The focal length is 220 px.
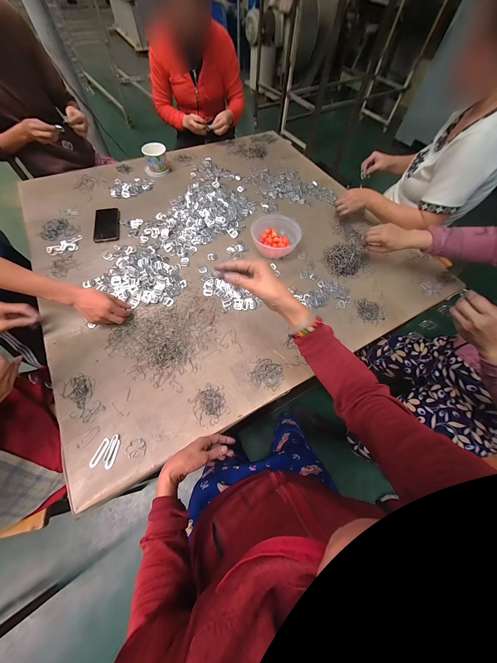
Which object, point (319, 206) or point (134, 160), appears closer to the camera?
point (319, 206)

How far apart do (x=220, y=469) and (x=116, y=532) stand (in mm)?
902

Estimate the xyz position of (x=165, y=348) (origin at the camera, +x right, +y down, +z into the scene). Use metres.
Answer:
(-0.215, 0.045, 0.573)

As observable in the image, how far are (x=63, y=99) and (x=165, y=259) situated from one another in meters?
1.028

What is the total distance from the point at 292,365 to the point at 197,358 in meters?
0.249

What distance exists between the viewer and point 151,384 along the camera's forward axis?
1.779 ft

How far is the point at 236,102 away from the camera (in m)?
1.182

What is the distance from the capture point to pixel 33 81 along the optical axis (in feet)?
2.924

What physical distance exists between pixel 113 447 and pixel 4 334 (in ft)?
2.530

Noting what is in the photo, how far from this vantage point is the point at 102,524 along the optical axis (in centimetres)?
101.7

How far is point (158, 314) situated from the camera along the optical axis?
63.5cm

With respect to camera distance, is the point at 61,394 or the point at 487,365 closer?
the point at 487,365

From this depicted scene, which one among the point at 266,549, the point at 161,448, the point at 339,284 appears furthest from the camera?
the point at 339,284

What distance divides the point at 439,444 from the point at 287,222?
2.338 feet

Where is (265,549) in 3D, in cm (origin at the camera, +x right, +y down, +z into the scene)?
(1.3, 16.3, 16.6)

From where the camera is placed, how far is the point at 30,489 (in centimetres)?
50.6

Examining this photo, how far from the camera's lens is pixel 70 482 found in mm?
441

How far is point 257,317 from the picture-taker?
0.642m

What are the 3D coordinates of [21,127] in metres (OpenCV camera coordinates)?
(-0.860, -0.772, 0.839)

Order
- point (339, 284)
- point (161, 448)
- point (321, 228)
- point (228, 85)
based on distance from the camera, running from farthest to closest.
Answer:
point (228, 85)
point (321, 228)
point (339, 284)
point (161, 448)

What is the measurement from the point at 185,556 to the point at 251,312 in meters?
0.519

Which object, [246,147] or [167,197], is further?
[246,147]

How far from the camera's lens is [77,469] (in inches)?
17.78
